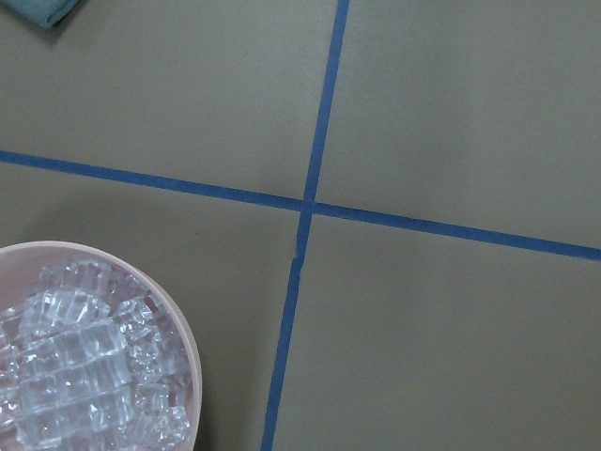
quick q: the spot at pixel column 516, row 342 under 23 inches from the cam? yes
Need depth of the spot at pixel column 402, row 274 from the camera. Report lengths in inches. 14.4 inches
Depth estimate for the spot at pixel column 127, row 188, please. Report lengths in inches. 14.9 inches
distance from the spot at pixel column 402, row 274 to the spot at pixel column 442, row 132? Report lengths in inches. 5.0 inches
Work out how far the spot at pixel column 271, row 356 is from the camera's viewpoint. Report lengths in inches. 14.4 inches
